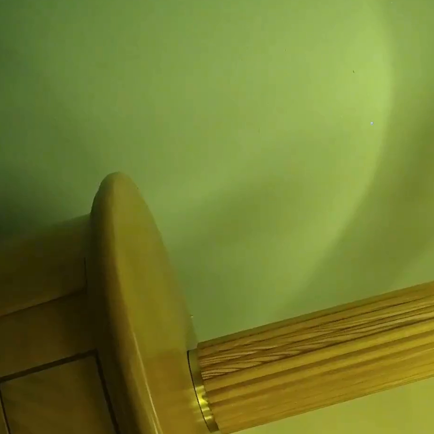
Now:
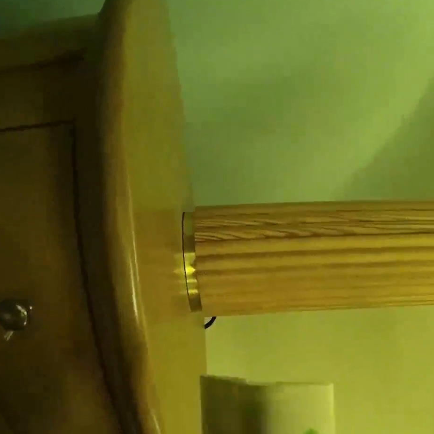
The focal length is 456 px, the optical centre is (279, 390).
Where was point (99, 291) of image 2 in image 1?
out of view
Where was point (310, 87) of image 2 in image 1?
[272, 195]
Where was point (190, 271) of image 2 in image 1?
[203, 402]
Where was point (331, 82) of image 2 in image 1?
[289, 186]
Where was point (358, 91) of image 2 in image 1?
[314, 188]
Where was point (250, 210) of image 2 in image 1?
[245, 340]
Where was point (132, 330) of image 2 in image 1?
out of view
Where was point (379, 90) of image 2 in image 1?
[333, 182]
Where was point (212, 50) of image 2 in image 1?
[179, 186]
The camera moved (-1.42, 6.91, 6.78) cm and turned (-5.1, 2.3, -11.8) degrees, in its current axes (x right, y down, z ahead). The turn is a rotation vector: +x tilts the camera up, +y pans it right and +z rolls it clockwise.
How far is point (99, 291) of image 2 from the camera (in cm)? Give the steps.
Same point in image 1: out of view, so can't triangulate
Depth ≈ 24.7 cm
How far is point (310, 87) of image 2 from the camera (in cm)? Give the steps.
Same point in image 1: (272, 195)
Lens distortion: too large to triangulate
Depth ≈ 66.6 cm
